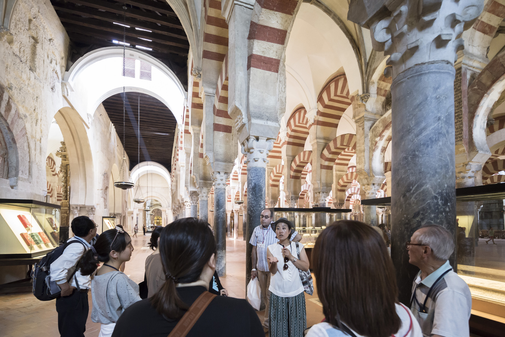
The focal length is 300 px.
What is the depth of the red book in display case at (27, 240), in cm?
511.7
